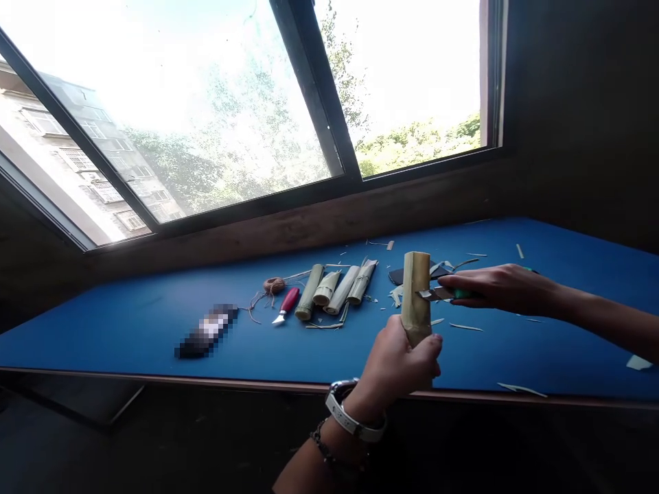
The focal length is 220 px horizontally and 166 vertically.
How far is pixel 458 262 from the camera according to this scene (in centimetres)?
54.4

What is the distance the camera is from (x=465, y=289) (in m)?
0.28

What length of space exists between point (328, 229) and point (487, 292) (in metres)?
0.64

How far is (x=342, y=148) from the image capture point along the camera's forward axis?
0.70 m

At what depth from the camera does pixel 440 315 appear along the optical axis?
40.5 cm

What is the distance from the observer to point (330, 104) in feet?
2.07

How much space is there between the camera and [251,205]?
0.82 metres

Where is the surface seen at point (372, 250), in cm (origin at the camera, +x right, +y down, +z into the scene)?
(13.3, 1.3, 72.5)

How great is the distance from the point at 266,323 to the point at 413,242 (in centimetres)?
53.6

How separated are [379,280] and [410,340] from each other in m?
0.29

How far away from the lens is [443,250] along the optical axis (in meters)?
0.62

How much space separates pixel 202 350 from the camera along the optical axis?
43.4 centimetres

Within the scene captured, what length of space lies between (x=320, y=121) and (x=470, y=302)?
2.438 feet

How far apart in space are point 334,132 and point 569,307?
2.397ft

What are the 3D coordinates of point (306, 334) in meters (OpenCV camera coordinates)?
(-0.046, 0.223, 0.410)

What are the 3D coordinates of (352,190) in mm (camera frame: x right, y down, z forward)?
(75, -264, 767)

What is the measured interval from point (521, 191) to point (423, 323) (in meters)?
0.72

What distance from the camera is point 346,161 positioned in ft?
2.37
